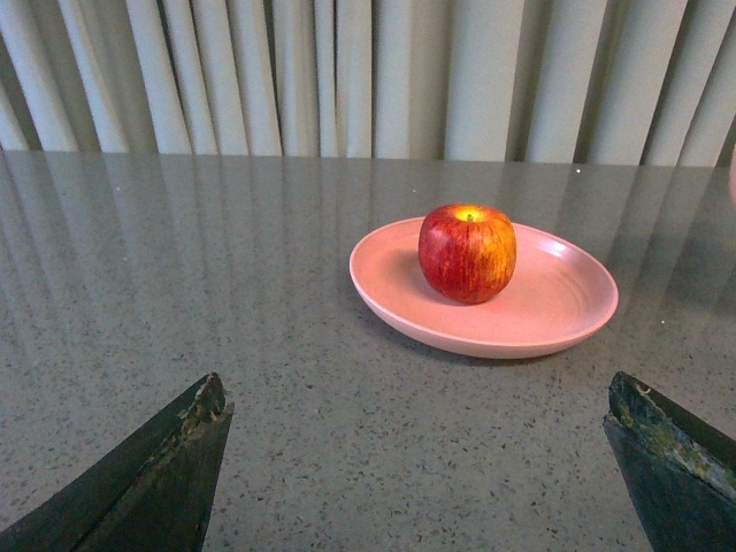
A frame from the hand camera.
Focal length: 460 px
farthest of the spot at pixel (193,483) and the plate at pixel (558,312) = the plate at pixel (558,312)
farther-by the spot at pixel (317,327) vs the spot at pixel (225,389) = 6 centimetres
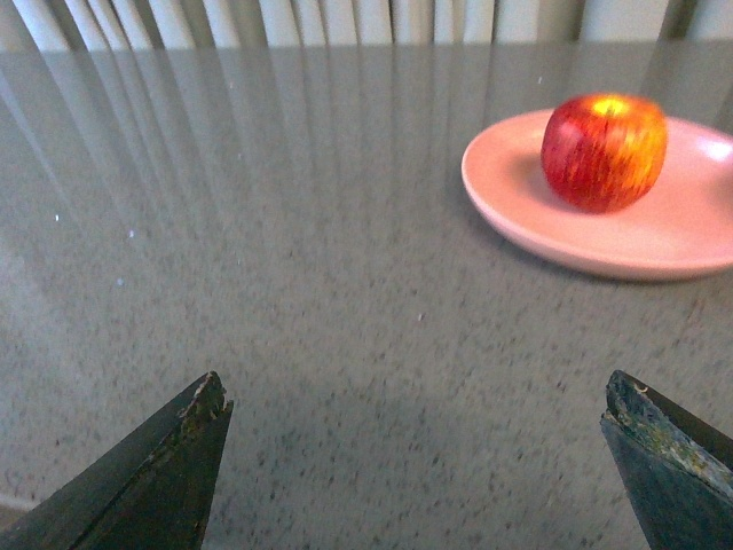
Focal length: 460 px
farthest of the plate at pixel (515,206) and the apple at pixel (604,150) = the plate
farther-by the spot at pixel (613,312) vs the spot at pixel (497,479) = 6 centimetres
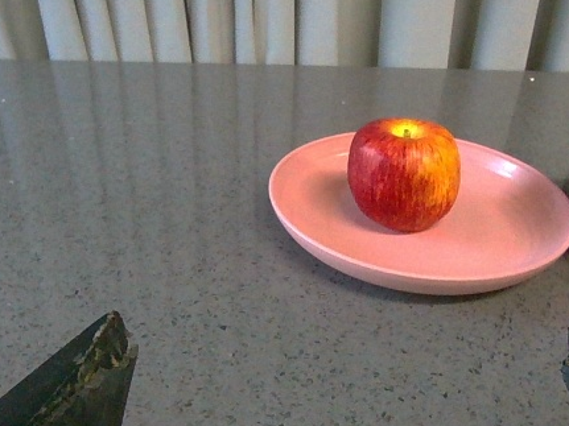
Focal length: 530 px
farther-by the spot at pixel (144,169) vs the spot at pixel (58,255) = 11 centimetres
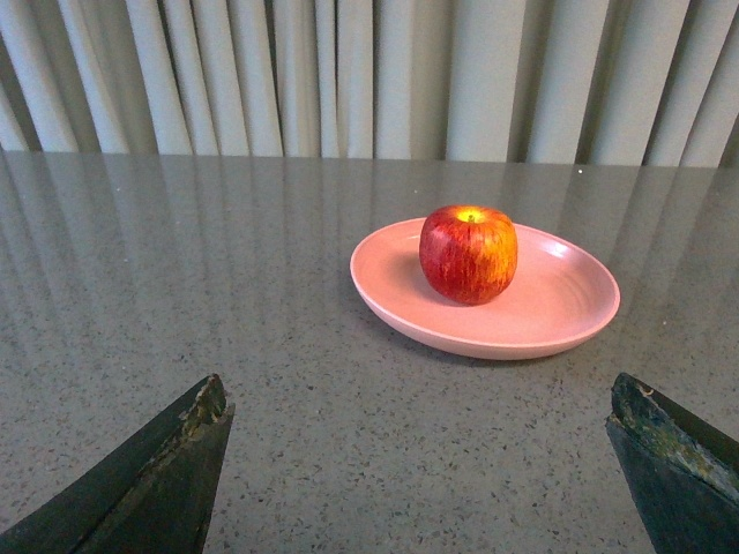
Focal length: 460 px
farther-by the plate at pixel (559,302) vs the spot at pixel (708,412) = 8 centimetres
